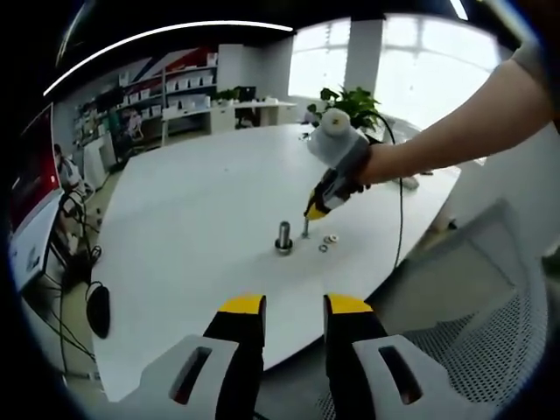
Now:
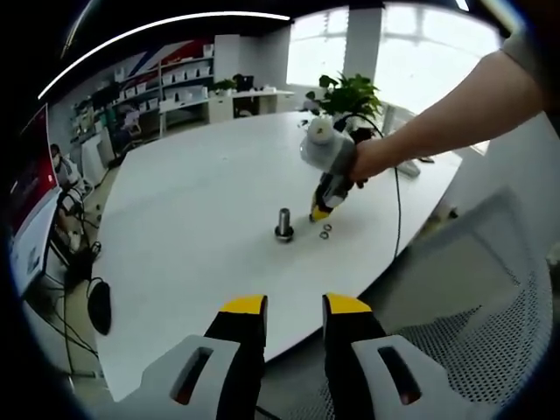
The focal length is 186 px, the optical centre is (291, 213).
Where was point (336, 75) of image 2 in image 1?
[337, 88]
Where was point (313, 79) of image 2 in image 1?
[315, 91]
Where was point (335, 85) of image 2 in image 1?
[336, 98]
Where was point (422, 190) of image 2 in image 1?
[421, 201]
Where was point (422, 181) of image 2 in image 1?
[421, 193]
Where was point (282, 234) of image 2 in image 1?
[281, 246]
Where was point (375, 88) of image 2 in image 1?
[376, 102]
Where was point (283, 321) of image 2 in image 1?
[282, 331]
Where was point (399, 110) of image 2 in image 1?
[399, 123]
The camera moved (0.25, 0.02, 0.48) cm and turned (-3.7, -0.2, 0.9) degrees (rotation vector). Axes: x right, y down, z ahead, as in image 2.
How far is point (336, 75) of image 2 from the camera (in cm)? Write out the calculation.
In image 1: (337, 88)
Lens distortion: too large to triangulate
Depth by eye ≈ 268.9 cm
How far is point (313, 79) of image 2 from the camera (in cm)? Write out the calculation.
In image 1: (315, 91)
Lens distortion: too large to triangulate
Depth by eye ≈ 309.0 cm
